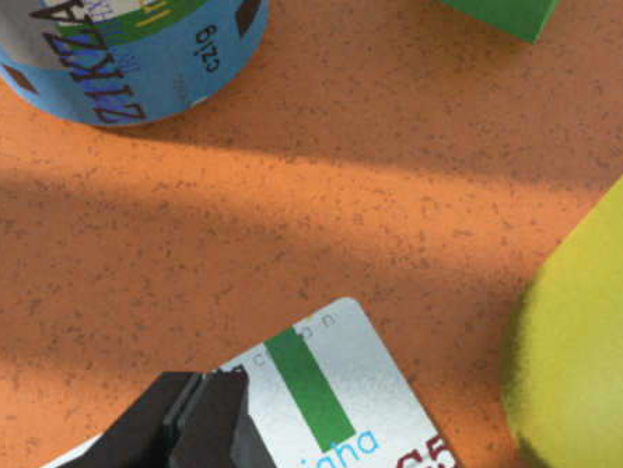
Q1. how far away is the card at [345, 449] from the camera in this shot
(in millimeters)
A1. 128

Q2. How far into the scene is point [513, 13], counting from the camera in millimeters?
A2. 158

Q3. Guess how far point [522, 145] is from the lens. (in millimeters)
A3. 152

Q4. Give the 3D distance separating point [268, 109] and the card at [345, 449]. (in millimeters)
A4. 85

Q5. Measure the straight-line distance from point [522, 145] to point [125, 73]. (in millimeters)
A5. 95

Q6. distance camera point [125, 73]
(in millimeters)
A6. 137

